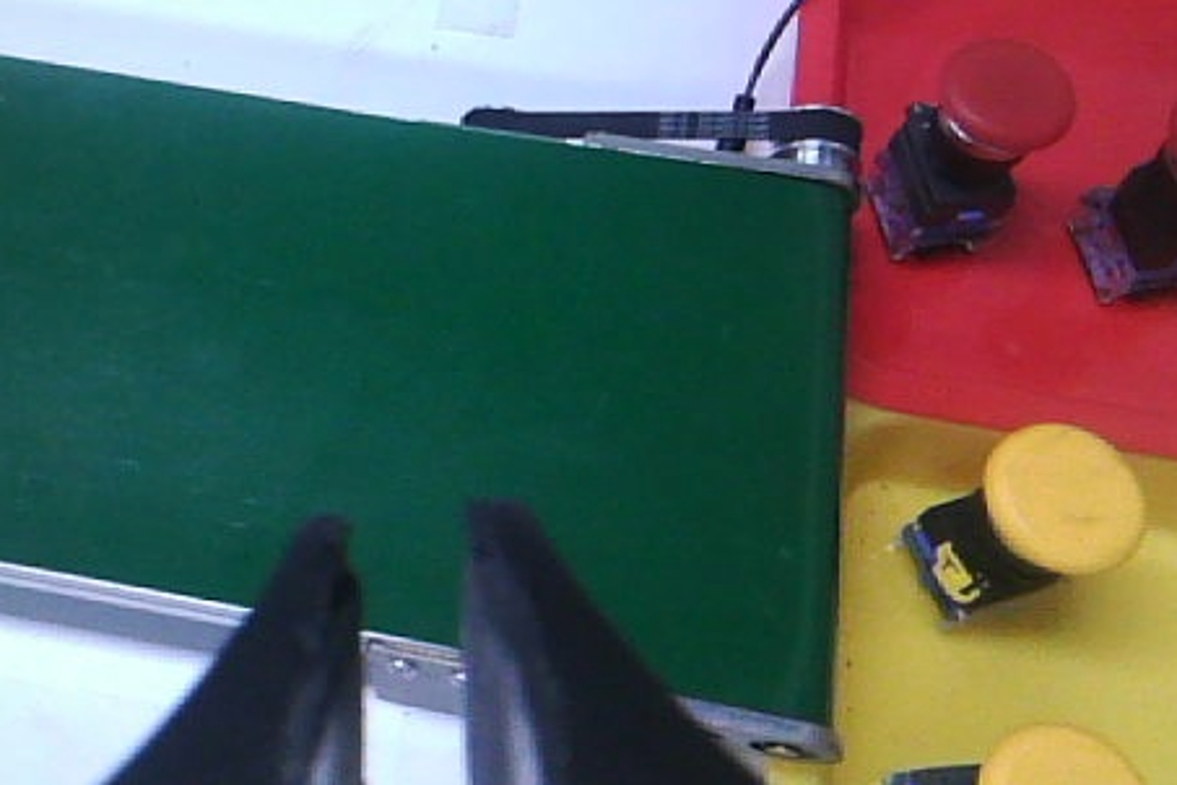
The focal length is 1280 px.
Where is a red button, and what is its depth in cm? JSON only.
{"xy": [1009, 94], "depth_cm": 36.7}
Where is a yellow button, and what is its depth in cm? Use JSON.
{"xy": [1066, 497], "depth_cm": 31.5}
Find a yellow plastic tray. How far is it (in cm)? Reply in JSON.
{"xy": [1128, 653], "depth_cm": 37.2}
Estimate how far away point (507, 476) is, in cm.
32.6
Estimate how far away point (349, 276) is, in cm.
35.2
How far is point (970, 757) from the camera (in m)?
0.36
